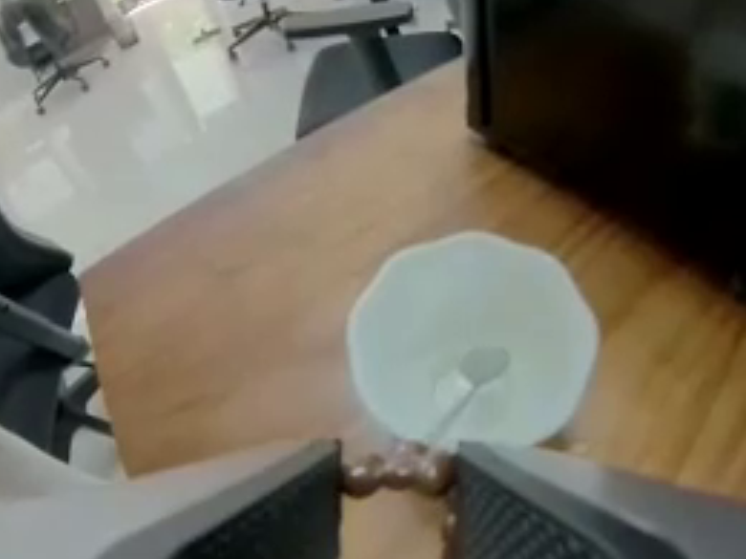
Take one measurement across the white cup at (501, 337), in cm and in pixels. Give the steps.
True size ≈ 10.6 cm
Edge pixels: (345, 343), (597, 334)
Size in the image = √((597 - 345)² + (343 - 334)²) = 252 px
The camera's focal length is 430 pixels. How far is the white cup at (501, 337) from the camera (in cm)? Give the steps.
Distance from the camera = focal length × true size / size in the image = 430 × 10.6 / 252 = 18.1 cm
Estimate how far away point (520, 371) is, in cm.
18.7
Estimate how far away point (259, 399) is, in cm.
26.0
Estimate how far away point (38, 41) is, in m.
2.637
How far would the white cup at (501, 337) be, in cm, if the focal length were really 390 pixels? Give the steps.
Distance from the camera = focal length × true size / size in the image = 390 × 10.6 / 252 = 16.4 cm
